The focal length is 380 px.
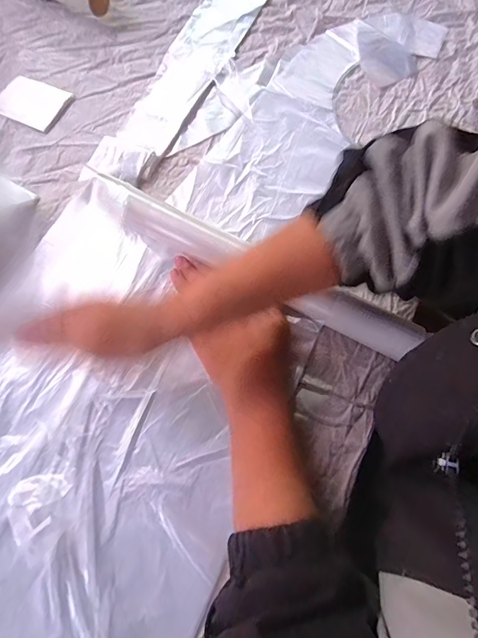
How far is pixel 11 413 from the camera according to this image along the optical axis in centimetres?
37.6

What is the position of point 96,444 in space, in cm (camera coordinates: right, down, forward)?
(-12.6, 10.8, 36.6)

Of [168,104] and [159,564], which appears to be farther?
[168,104]

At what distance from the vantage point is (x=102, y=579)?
1.132ft

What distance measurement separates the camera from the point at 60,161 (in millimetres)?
438

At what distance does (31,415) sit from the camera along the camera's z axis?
373 millimetres

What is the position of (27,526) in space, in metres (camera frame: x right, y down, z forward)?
(-0.170, 0.163, 0.343)

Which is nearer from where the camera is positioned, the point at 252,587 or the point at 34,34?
the point at 252,587

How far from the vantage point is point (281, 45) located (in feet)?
1.506

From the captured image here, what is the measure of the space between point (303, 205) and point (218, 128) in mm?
144

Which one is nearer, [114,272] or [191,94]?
[114,272]

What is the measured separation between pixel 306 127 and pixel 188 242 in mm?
208

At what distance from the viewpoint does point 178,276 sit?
1.285 feet

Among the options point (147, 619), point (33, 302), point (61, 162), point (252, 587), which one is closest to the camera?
point (252, 587)

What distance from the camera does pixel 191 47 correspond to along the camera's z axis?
46.3cm

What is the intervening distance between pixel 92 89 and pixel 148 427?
0.413m

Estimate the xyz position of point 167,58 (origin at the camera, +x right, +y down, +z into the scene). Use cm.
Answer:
(-9.3, -33.9, 45.9)

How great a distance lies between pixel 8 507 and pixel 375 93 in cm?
57.3

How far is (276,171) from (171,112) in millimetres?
152

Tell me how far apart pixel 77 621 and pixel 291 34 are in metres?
0.654

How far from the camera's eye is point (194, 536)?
34.6cm

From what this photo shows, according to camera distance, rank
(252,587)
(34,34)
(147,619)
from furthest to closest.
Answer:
1. (34,34)
2. (147,619)
3. (252,587)

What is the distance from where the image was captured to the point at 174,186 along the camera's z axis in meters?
0.421
